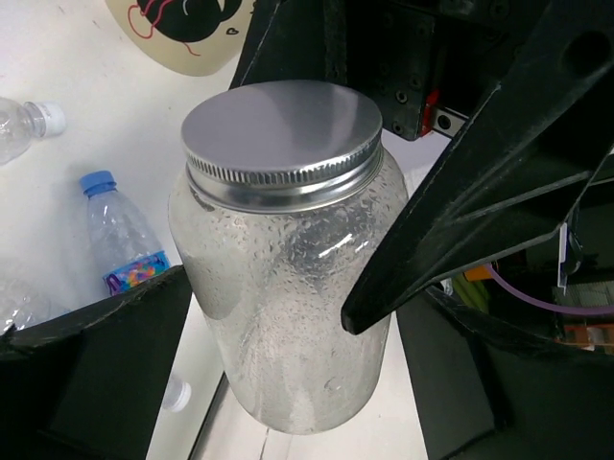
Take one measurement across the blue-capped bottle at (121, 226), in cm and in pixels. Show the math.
True size ≈ 5.7 cm
Opposite edges: (91, 240), (143, 216)
Size in the image = √((143 - 91)² + (240 - 216)²) = 57 px
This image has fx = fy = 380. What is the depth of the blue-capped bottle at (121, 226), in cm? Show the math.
Distance from the camera = focal length × true size / size in the image = 380 × 5.7 / 57 = 38.0 cm
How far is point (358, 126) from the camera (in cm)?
9.3
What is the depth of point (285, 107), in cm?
10.2
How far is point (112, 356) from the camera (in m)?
0.093
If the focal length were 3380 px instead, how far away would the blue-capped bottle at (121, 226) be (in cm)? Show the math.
Distance from the camera = focal length × true size / size in the image = 3380 × 5.7 / 57 = 338.0 cm
